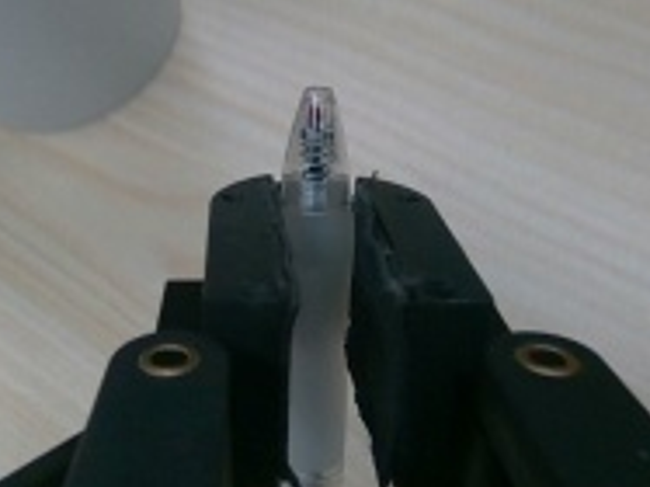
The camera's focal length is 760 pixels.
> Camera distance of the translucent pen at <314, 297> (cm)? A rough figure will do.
Roughly 9 centimeters.
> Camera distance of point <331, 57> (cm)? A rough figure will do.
Roughly 24 centimeters.
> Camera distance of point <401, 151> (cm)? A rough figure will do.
Roughly 22 centimeters.
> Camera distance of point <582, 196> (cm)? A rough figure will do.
Roughly 21 centimeters.
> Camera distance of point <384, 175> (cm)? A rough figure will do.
Roughly 22 centimeters.
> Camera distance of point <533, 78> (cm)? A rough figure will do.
Roughly 23 centimeters.
